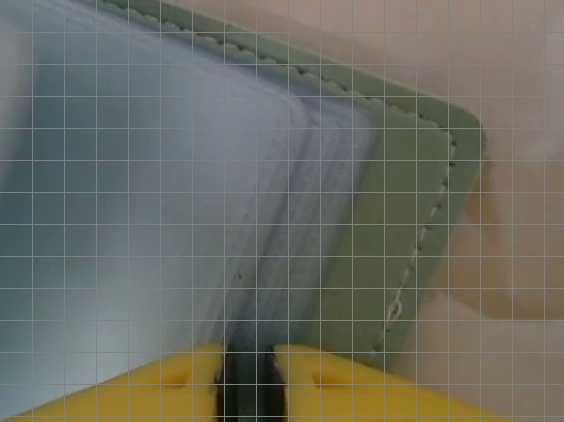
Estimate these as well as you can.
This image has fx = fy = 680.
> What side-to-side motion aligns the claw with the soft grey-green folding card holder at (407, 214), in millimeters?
right 20 millimetres
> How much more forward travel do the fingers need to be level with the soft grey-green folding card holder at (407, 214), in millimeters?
about 6 millimetres
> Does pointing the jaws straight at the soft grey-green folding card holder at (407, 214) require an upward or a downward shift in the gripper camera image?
up
